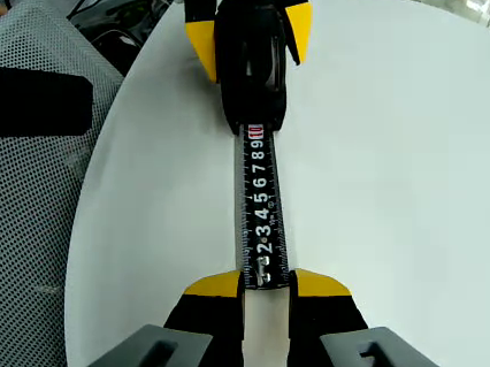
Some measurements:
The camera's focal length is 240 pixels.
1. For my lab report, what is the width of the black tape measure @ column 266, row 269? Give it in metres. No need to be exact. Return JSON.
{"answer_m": 0.02}
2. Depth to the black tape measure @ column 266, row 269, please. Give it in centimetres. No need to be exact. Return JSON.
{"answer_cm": 11}
